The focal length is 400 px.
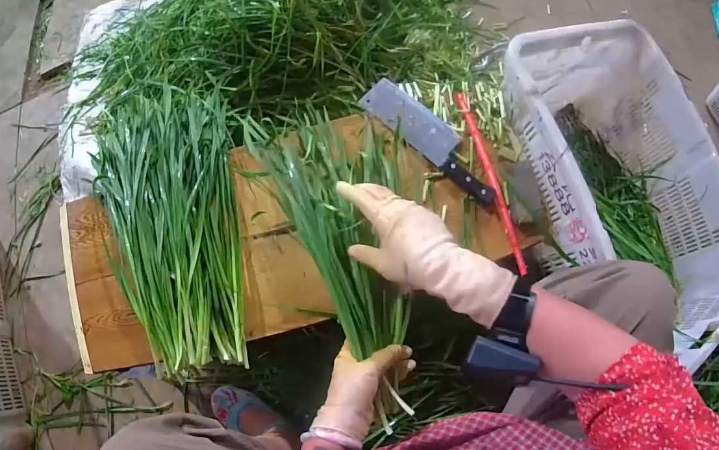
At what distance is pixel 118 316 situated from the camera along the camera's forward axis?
21.38 inches

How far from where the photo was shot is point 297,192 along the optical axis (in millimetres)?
529

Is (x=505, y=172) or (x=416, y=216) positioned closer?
(x=416, y=216)

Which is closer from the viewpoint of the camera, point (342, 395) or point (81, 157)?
point (342, 395)

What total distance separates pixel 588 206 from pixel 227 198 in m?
0.56

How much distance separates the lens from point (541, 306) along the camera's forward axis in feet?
1.12

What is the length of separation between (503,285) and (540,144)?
378 mm

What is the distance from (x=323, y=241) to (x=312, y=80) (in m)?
0.41

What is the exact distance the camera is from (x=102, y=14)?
0.98 m

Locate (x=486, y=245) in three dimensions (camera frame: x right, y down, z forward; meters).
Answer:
(0.204, 0.035, 0.620)

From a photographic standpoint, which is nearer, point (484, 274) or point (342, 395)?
point (484, 274)

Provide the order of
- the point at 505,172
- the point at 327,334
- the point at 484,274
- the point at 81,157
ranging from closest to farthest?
1. the point at 484,274
2. the point at 505,172
3. the point at 327,334
4. the point at 81,157

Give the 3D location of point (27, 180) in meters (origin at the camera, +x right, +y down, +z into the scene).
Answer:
(-0.939, -0.105, 0.837)

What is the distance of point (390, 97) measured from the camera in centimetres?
66.4

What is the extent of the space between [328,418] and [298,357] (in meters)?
0.32

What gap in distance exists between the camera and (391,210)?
0.43 m

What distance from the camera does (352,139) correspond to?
617 millimetres

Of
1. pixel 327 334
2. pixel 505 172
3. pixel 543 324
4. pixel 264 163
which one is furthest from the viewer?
pixel 327 334

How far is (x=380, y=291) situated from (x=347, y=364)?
0.10m

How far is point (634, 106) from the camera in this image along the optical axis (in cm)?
83.5

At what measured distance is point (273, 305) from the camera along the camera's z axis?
571mm

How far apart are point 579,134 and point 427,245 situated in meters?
0.85

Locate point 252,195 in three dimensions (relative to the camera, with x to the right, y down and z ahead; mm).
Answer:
(-166, -45, 604)
